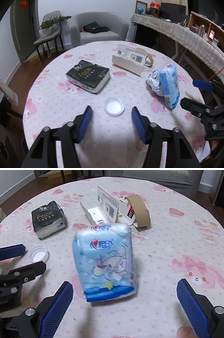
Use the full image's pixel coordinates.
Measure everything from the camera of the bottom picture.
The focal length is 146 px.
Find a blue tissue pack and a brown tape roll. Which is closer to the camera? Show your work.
Blue tissue pack: at (105, 263), depth ≈ 13.4 cm
Brown tape roll: at (139, 214), depth ≈ 21.6 cm
Depths: 13.4 < 21.6
Answer: blue tissue pack
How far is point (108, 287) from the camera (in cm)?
13.4
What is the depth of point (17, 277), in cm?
11.7
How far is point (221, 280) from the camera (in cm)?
15.7
